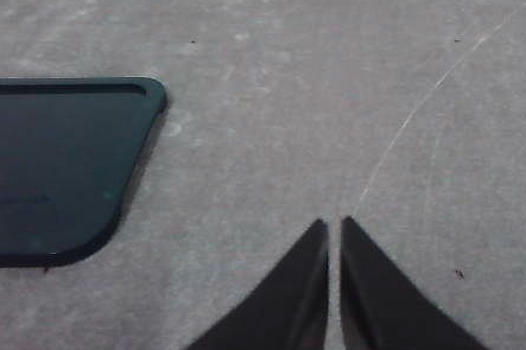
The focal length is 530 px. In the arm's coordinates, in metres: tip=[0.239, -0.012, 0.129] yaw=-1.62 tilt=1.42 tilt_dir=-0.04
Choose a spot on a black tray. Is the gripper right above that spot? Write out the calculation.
Black tray: pixel (31, 170)
Spot straight below the gripper: below the picture
Offset right in the picture ≈ -0.174 m
Offset up in the picture ≈ 0.156 m
Picture right, in the arm's axes = (cos(yaw), sin(yaw)) = (cos(-1.62), sin(-1.62)) = (-0.049, -0.999)
Picture up, in the arm's axes = (-sin(yaw), cos(yaw)) = (0.999, -0.049)
Move = offset right · picture right + offset up · picture up = -0.174 · (-0.049, -0.999) + 0.156 · (0.999, -0.049) = (0.164, 0.166) m
Target = tip + move = (0.239, -0.012) + (0.164, 0.166) = (0.403, 0.154) m
Length of the move = √(0.164² + 0.166²) = 0.233 m
Lined up (within 0.02 m)? 0.233 ≥ 0.02, so no
